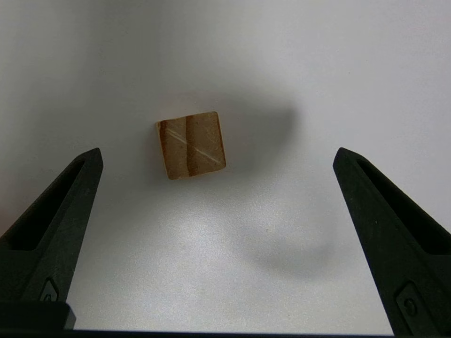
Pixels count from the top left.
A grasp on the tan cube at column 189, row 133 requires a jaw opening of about 1.1 in.
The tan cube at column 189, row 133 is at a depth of 5.4 in.
